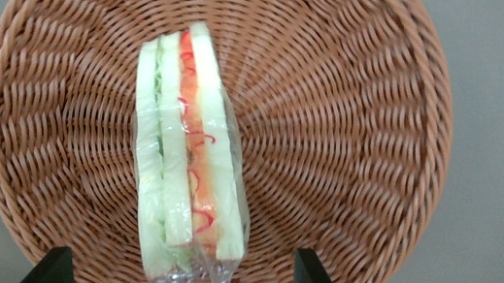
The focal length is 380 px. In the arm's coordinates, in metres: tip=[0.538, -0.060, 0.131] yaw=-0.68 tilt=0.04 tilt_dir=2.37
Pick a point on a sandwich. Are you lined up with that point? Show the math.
Sandwich: pixel (188, 158)
Going straight down, the gripper lands at: (187, 248)
Offset right in the image: about -0.001 m
Offset up in the image: about 0.036 m
Image right, in the arm's axes = (cos(yaw), sin(yaw)) = (cos(-0.68), sin(-0.68)) = (0.778, -0.629)
Image up, in the arm's axes = (-sin(yaw), cos(yaw)) = (0.629, 0.778)
Move = offset right * image right + offset up * image up = -0.001 * (0.778, -0.629) + 0.036 * (0.629, 0.778) = (0.022, 0.029) m
New position = tip + move = (0.538, -0.060) + (0.022, 0.029) = (0.560, -0.031) m
Distance to move = sqrt(0.022^2 + 0.029^2) = 0.036 m
Lined up (within 0.02 m)? 0.036 >= 0.02, so no
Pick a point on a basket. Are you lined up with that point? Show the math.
Basket: pixel (338, 90)
Going straight down, the gripper lands at: (187, 248)
Offset right in the image: about 0.096 m
Offset up in the image: about 0.065 m
Image right, in the arm's axes = (cos(yaw), sin(yaw)) = (cos(-0.68), sin(-0.68)) = (0.778, -0.629)
Image up, in the arm's axes = (-sin(yaw), cos(yaw)) = (0.629, 0.778)
Move = offset right * image right + offset up * image up = 0.096 * (0.778, -0.629) + 0.065 * (0.629, 0.778) = (0.116, -0.010) m
New position = tip + move = (0.538, -0.060) + (0.116, -0.010) = (0.654, -0.070) m
Distance to move = sqrt(0.116^2 + (-0.010)^2) = 0.116 m
Lined up (within 0.02 m)? 0.116 >= 0.02, so no
